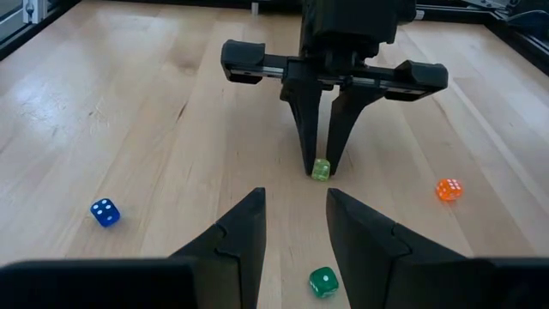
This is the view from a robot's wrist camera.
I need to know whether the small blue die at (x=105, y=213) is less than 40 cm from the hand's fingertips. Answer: Yes.
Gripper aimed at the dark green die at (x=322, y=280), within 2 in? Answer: No.
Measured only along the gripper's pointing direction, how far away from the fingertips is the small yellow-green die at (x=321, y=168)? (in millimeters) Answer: 117
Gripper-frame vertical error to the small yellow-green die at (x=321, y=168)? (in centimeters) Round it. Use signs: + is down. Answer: 4
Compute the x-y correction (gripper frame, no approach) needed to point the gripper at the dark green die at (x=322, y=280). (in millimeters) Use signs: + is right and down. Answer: 20, 77
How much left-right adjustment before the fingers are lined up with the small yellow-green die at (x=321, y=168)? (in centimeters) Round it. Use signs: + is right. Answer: 3
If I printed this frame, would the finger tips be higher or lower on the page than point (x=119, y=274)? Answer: Higher.
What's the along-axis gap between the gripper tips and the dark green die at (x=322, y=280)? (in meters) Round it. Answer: 0.04
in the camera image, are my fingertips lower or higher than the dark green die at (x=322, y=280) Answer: Higher.
